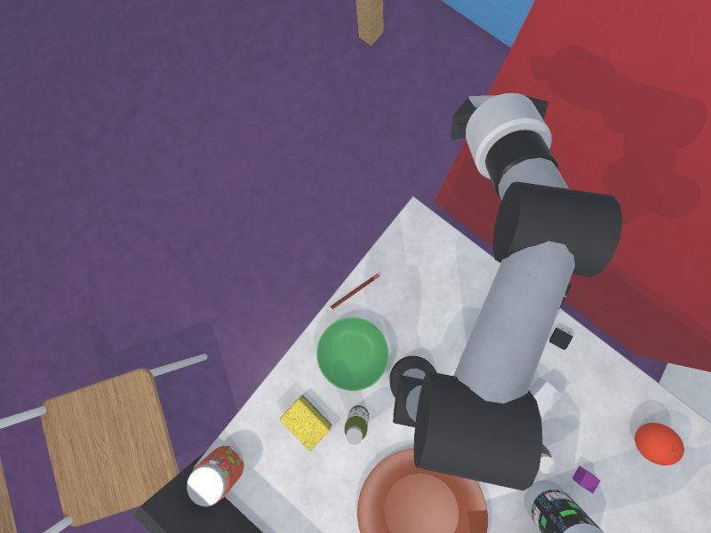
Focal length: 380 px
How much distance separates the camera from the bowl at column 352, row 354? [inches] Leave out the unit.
33.1
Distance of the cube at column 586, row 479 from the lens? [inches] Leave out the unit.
29.9
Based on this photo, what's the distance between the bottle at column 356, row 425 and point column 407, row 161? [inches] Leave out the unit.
53.3
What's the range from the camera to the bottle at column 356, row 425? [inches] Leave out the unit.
28.5
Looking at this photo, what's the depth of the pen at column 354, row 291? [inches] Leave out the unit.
33.3
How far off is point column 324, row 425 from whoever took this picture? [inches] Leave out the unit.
31.4
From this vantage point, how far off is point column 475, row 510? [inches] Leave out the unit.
30.9
